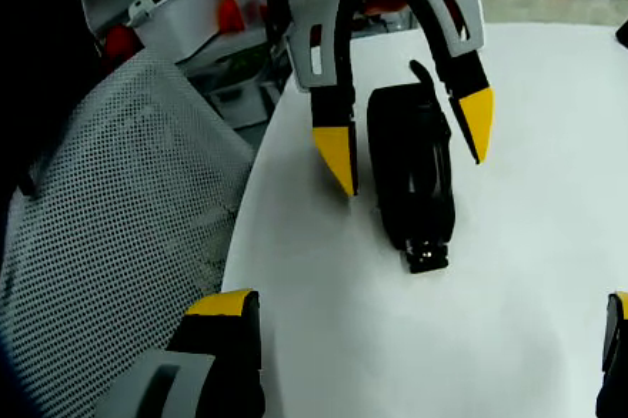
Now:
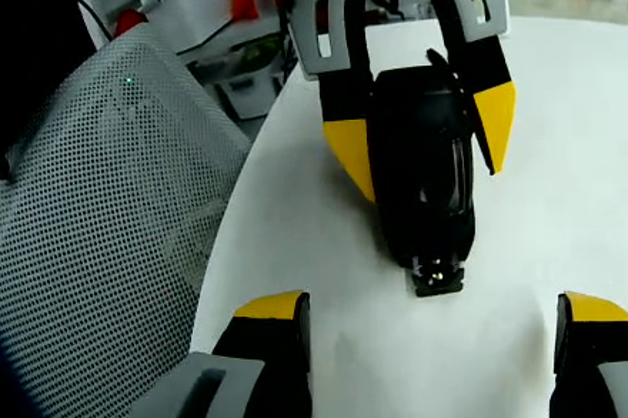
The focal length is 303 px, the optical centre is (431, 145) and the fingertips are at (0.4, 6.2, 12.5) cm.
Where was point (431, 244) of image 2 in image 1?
[422, 227]
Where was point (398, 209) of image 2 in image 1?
[392, 199]
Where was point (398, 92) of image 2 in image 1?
[392, 106]
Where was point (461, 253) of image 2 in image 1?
[445, 235]
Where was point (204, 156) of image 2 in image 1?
[213, 166]
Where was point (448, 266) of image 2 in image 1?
[435, 247]
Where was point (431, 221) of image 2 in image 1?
[420, 207]
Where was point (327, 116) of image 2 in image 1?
[316, 123]
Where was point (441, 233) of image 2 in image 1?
[429, 217]
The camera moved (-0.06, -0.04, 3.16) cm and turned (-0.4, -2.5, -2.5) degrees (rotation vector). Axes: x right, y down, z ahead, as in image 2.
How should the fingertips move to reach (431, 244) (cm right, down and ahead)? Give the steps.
Same point in image 1: (422, 227)
Lens distortion: small
Corrected for the turn = (422, 227) rotated by (0.4, 2.5, 2.5) degrees = (432, 225)
Parallax in y = 225 − 244 = -19 px
Pixels from centre = 225 − 145 = 80 px
Depth = (focal length × move down − pixels from centre × move ahead) ÷ parallax = (303 × (-0.04) − 80 × 3.16) ÷ (-19) = (-12.12 − 252.8) ÷ (-19) = -264.92 ÷ (-19) = 13.9 cm
Right of the camera ≈ 0.0 cm
Down from the camera ≈ 4.7 cm
From the fingertips = (right, down, depth) − fingertips = (0.0, 4.7, 13.9) − (0.4, 6.2, 12.5) = (-0.4, -1.5, 1.4) cm
Between the fingers? maybe
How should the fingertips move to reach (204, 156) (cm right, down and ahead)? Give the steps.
Same point in image 1: (213, 166)
Lens distortion: noticeable, but triangulation still works here
Corrected for the turn = (213, 166) rotated by (0.4, 2.5, 2.5) degrees = (232, 154)
Parallax in x = 232 − 204 = 28 px
Pixels from centre = 232 − 431 = -199 px
Depth = (focal length × move right − pixels from centre × move ahead) ÷ parallax = (303 × (-0.06) − (-199) × 3.16) ÷ 28 = (-18.18 − (-628.84)) ÷ 28 = 610.66 ÷ 28 = 21.8 cm
Right of the camera ≈ -20.5 cm
Down from the camera ≈ 1.0 cm
From the fingertips = (right, down, depth) − fingertips = (-20.5, 1.0, 21.8) − (0.4, 6.2, 12.5) = (-20.9, -5.2, 9.3) cm
Between the fingers? no
